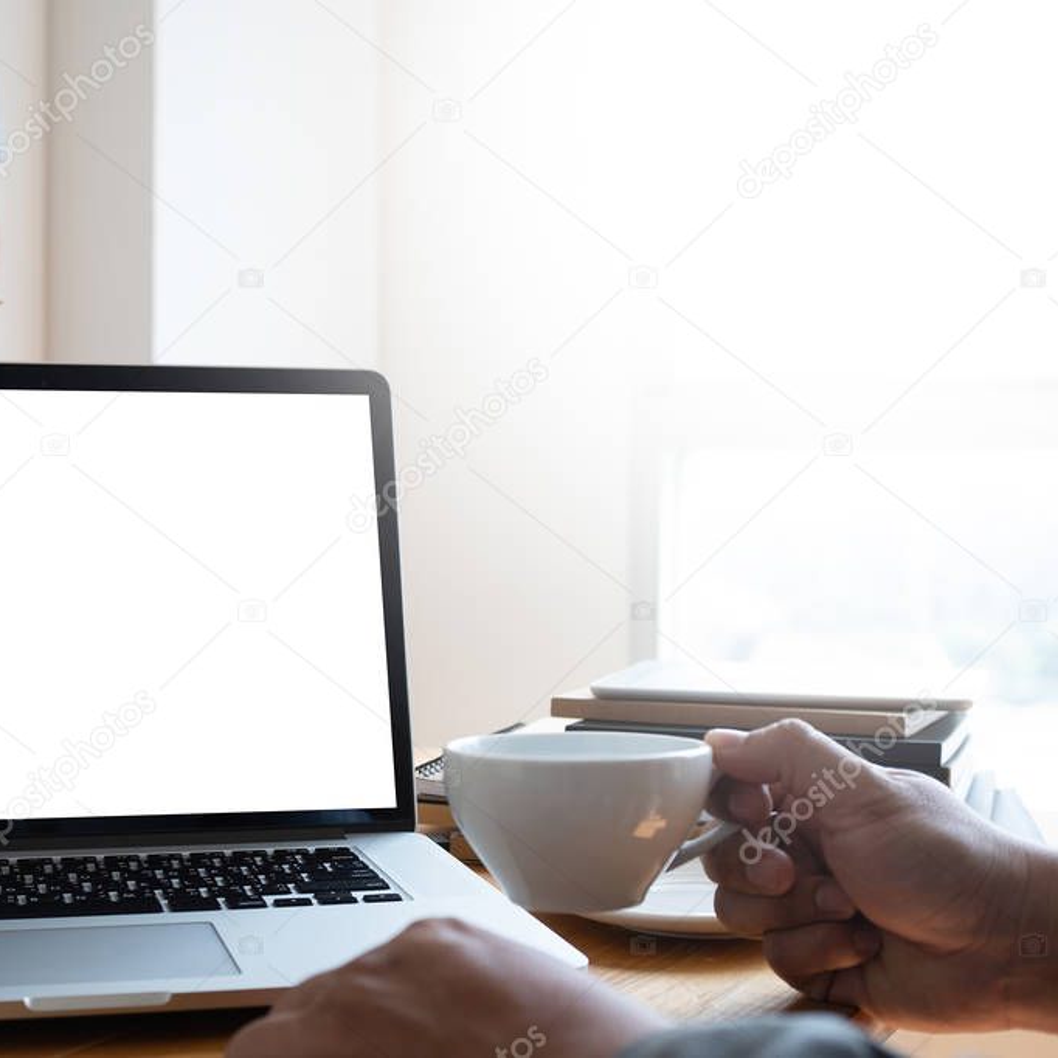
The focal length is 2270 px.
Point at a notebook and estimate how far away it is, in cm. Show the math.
Position in the image: (739, 715)
Opposite edges: (551, 706), (933, 722)
Span in pixels = √((933 − 551)² + (722 − 706)²) = 382 px
Real span ≈ 19.3 cm
Depth = focal length × real span / span in pixels = 2270 × 19.3 / 382 = 114.7 cm
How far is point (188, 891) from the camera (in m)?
0.96
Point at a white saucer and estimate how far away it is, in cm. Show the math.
Position in the image: (672, 906)
Opposite edges: (585, 917), (714, 898)
Span in pixels = √((714 − 585)² + (917 − 898)²) = 130 px
Real span ≈ 5.7 cm
Depth = focal length × real span / span in pixels = 2270 × 5.7 / 130 = 99.5 cm
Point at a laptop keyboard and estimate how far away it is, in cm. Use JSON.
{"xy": [53, 889], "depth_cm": 95.7}
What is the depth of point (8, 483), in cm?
106.0
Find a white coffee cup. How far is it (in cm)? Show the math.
Position in the image: (580, 812)
Opposite edges: (453, 807), (732, 827)
Span in pixels = √((732 − 453)² + (827 − 807)²) = 280 px
Real span ≈ 11.2 cm
Depth = focal length × real span / span in pixels = 2270 × 11.2 / 280 = 90.8 cm
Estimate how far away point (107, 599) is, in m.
1.05
